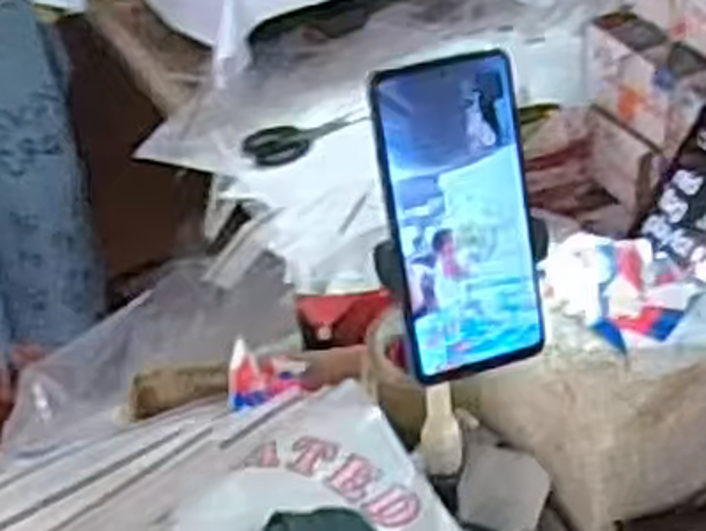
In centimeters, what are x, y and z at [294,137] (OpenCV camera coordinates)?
(-6.4, -14.1, 135.5)

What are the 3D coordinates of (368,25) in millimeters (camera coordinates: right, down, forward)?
(20, -304, 1555)

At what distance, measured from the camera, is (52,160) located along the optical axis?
5.031 ft

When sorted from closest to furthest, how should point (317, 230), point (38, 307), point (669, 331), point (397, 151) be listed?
point (397, 151) → point (669, 331) → point (317, 230) → point (38, 307)

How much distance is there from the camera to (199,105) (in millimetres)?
1485

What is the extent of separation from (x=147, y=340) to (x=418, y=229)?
2.557 ft

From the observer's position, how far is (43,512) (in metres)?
0.85

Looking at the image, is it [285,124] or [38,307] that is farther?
[38,307]

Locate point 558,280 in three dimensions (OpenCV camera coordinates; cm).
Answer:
(14.9, 1.1, 89.2)

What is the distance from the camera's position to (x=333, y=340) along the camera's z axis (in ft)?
3.17

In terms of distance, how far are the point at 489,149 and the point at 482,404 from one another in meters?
0.33

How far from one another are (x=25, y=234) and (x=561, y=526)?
0.93 metres

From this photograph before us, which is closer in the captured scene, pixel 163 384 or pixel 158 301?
pixel 163 384

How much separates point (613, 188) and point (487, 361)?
51.8 centimetres

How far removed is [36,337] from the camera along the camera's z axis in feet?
5.23

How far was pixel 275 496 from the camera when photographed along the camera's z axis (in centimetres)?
68.0

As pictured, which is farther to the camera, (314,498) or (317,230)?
(317,230)

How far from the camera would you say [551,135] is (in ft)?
3.66

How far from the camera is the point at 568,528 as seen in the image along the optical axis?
0.83 metres

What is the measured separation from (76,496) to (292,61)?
0.82 meters

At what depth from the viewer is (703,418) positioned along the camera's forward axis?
32.27 inches

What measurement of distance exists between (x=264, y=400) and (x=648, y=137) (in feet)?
1.37

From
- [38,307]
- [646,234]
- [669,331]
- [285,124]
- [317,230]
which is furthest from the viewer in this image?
[38,307]
